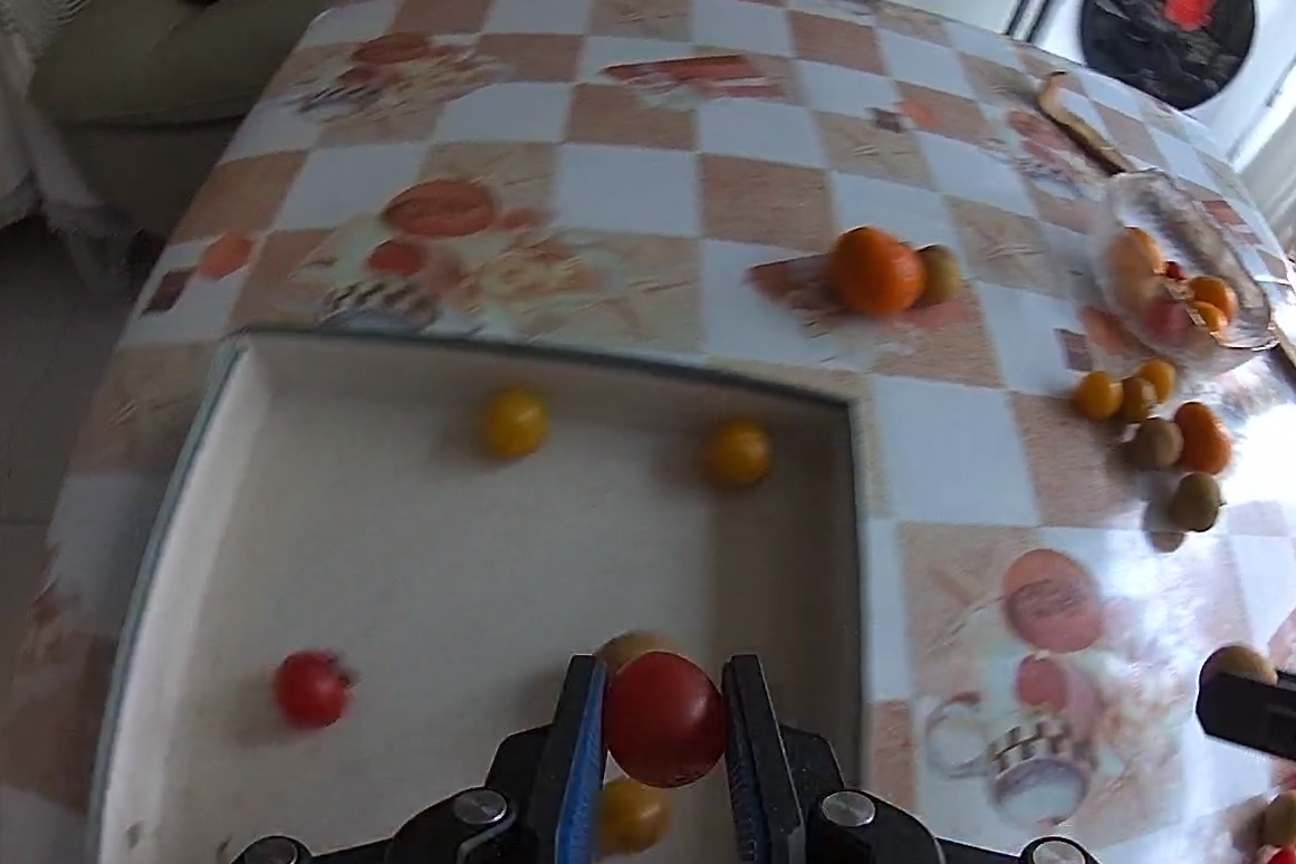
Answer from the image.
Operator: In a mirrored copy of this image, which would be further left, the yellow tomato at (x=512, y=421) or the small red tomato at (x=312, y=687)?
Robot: the yellow tomato
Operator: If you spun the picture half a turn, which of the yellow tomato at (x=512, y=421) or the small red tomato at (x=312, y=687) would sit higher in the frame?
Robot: the small red tomato
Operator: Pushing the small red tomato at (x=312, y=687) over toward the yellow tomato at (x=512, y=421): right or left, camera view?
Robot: right
